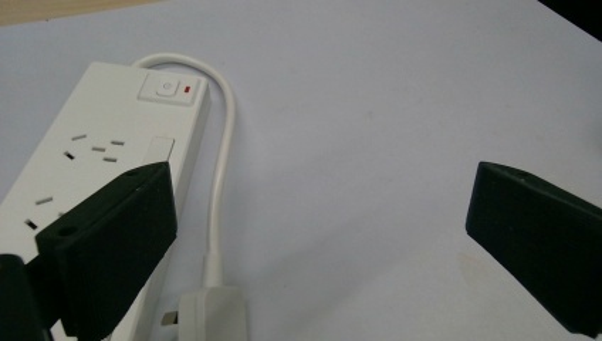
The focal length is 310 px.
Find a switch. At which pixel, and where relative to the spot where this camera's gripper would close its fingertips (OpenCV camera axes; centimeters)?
(166, 90), offset (-10.4, -6.3, 10.4)

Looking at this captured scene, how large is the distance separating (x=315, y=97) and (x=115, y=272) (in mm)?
227

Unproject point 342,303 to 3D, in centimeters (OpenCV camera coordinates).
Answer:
(2.6, 7.9, 18.2)

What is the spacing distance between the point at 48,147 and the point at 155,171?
150 millimetres

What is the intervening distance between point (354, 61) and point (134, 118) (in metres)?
0.20

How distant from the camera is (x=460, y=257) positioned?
0.21 m

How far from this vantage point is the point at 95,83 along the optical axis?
21.4cm

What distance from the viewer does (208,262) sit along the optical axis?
0.16 m

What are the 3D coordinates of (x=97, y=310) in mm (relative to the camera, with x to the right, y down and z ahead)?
(-41, 28, 61)

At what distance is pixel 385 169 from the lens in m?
0.24

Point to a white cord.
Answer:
[220,152]

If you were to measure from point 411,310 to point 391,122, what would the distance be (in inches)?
5.85

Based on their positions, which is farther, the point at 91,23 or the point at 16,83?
the point at 91,23

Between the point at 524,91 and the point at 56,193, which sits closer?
the point at 56,193

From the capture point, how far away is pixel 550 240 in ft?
0.23

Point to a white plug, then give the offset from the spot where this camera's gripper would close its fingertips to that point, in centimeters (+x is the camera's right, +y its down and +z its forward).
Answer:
(213,316), offset (-5.0, 6.1, 2.8)

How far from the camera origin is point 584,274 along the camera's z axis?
64 mm

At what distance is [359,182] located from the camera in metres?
0.23

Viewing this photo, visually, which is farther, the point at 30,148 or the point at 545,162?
the point at 545,162

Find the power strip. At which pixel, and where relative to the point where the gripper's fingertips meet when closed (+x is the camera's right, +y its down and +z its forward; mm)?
[91, 164], offset (-134, -10, 69)

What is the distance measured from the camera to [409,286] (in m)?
0.19
